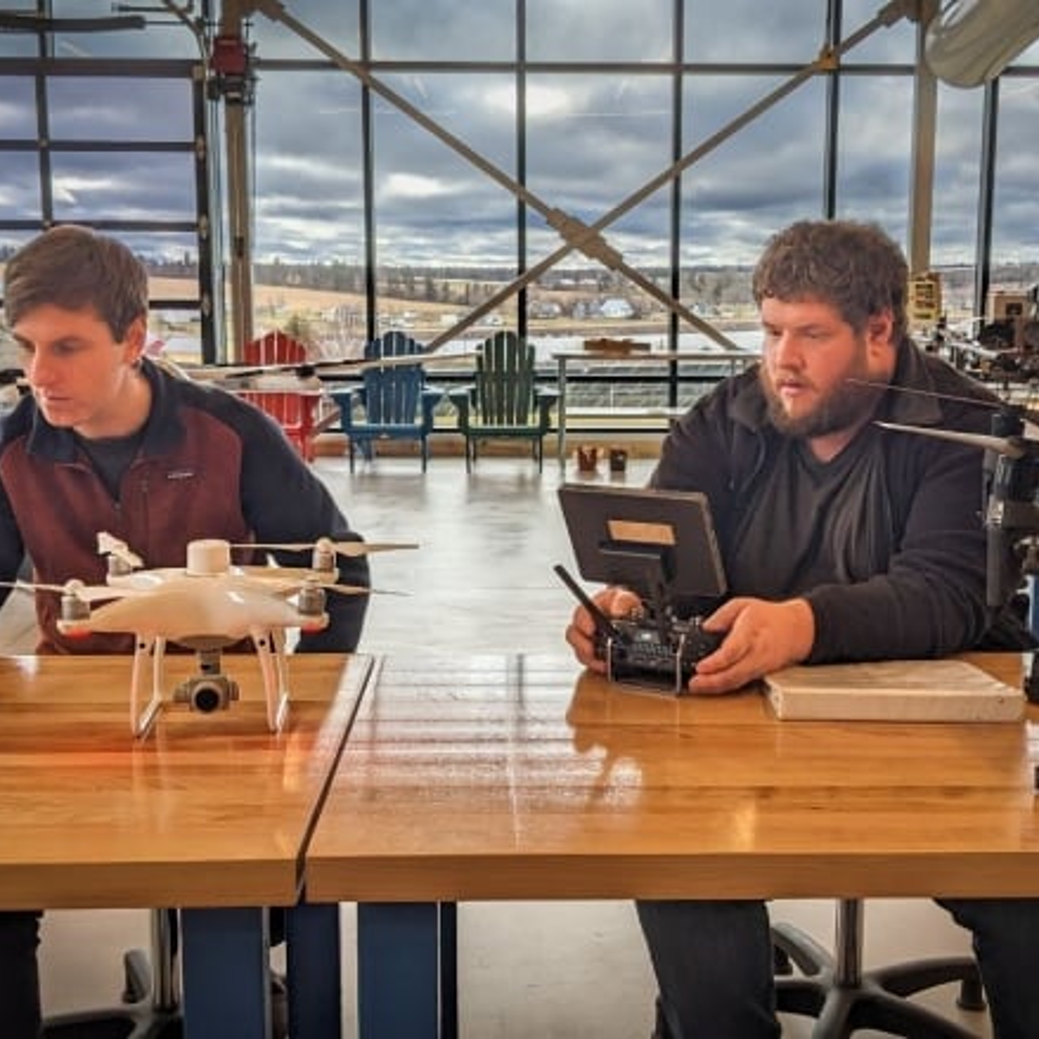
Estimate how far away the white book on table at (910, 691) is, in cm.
162.1
